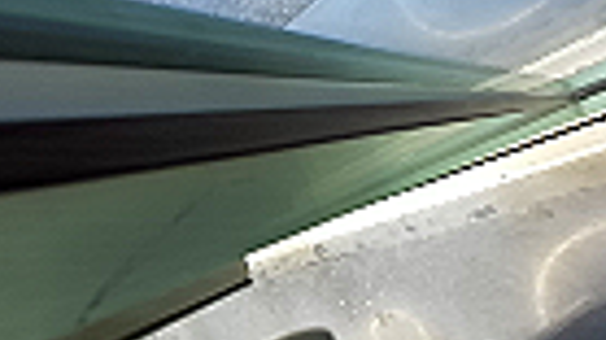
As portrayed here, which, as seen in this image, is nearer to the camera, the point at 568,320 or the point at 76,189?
the point at 76,189

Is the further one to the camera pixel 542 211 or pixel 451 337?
pixel 451 337

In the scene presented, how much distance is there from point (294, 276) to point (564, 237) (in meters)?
0.802

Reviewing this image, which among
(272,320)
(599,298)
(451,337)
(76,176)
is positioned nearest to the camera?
(76,176)

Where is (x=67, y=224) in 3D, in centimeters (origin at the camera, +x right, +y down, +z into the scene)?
(-9.2, 2.1, 15.2)

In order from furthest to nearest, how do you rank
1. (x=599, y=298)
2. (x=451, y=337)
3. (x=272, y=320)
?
(x=272, y=320) → (x=451, y=337) → (x=599, y=298)

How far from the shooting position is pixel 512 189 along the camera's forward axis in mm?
870

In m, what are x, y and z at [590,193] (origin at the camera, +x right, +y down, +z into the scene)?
(0.585, 0.049, 0.801)

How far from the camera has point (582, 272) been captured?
2.722ft

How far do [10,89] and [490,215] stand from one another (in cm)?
97.1

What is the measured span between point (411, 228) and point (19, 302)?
38.37 inches

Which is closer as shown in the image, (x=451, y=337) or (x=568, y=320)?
(x=568, y=320)

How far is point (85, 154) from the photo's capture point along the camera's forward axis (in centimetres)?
12.9

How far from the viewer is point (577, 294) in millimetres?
840

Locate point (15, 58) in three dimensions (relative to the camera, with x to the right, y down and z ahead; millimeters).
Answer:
(-94, -37, 129)

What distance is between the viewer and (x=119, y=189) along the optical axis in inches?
5.88

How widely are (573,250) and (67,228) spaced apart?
3.167ft

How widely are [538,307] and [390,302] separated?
377 millimetres

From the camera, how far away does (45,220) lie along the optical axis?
14.1cm

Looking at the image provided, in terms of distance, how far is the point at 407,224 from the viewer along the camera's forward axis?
105.1cm

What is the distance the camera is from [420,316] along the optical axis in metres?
1.077

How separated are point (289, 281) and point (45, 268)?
1238 mm

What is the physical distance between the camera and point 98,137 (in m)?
0.131
